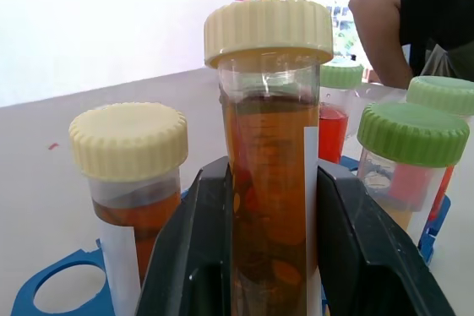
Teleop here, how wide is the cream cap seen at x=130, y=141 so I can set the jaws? 3.5cm
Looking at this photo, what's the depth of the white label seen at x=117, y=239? 11.3cm
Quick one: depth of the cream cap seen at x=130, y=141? 9.8cm
